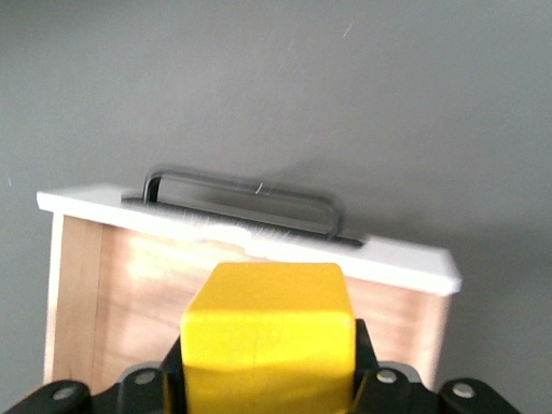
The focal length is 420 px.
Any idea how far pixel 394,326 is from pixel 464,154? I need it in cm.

Looks like 18.2 centimetres.

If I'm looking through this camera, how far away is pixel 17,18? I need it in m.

Estimated at 0.500 metres.

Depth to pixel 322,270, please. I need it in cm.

About 15.7 centimetres.

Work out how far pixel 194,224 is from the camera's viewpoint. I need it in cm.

Around 31.8 centimetres.

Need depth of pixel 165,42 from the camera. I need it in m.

Estimated at 0.457 metres.

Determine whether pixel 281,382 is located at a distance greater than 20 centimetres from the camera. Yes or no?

No.

